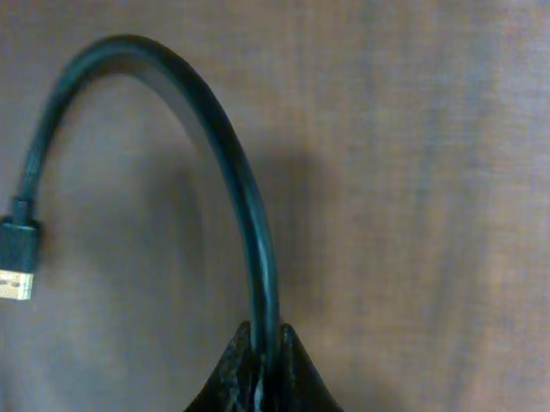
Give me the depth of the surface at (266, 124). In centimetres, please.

Looks like 9.7 centimetres.

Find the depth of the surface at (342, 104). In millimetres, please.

88 millimetres from the camera.

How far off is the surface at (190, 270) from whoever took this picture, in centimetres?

Maybe 11.5 centimetres.

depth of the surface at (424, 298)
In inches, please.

The surface at (424, 298) sits about 3.4 inches away.

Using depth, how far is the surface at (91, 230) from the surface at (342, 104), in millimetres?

My estimate is 102 millimetres.

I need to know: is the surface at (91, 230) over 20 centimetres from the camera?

No.

